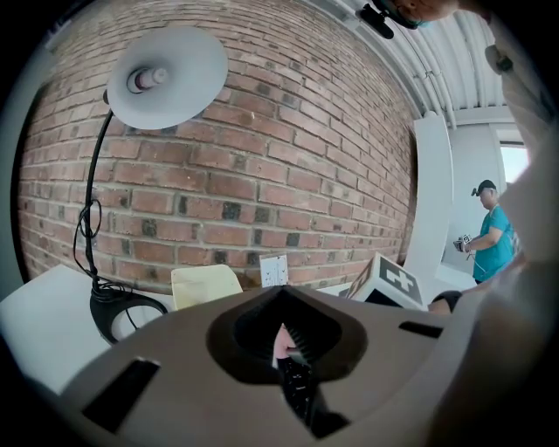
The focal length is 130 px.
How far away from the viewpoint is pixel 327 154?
14.96 inches

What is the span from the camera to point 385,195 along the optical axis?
0.562 meters

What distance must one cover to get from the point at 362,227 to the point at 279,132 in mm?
486

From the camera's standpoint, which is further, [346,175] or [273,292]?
[346,175]

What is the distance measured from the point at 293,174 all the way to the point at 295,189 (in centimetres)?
4.4

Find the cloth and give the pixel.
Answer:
[281,341]

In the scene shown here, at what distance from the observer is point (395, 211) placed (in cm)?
63.8

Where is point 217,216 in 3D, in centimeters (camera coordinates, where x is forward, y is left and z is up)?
(28.8, 14.2, 1.6)

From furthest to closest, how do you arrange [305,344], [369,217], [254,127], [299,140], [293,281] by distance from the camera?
[369,217] > [293,281] > [299,140] > [254,127] > [305,344]

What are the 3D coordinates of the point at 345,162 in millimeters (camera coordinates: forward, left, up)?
(415, -234, 215)

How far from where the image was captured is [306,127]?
33.5cm

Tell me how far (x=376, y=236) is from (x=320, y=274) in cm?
37.7

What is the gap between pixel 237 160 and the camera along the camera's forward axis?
283 millimetres

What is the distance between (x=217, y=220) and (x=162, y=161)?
18.6 cm

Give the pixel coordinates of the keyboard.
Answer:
[299,388]

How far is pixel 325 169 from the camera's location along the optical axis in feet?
1.262

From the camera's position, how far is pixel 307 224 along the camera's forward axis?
39.0 cm

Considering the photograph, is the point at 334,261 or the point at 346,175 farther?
the point at 334,261

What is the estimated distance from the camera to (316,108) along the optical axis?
0.337 m
